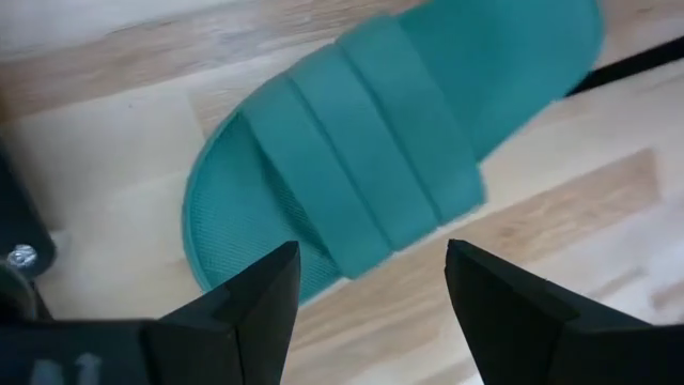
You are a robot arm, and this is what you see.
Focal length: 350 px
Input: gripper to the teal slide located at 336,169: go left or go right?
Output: left
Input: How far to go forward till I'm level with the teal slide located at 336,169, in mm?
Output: ~56 millimetres
